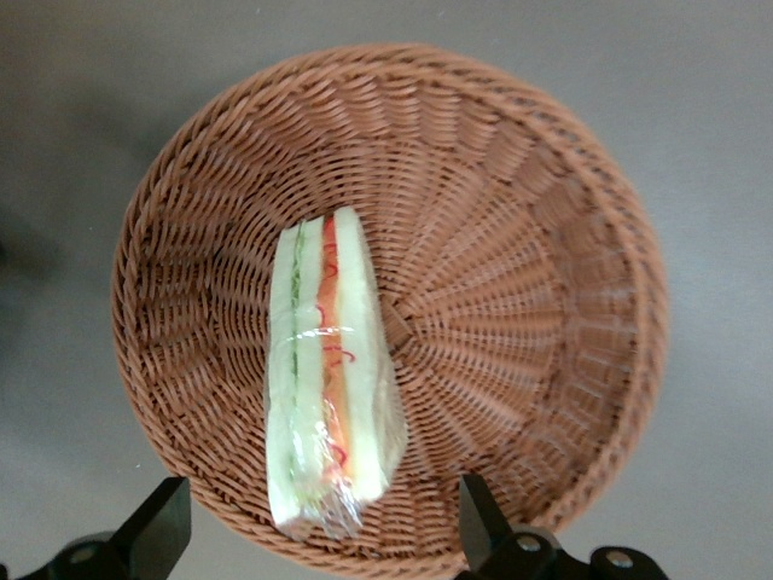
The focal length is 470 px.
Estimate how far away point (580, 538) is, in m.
0.320
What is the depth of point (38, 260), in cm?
31.4
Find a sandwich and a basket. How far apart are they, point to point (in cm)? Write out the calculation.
Sandwich: at (324, 375), depth ≈ 21.2 cm
Basket: at (518, 278), depth ≈ 27.4 cm
Difference in the image plane ≈ 11.5 cm
Depth difference = 27.4 - 21.2 = 6.2 cm
Distance = √(difference in the image plane² + depth difference²) = √(11.5² + 6.2²) = 13.1 cm
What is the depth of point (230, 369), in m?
0.305
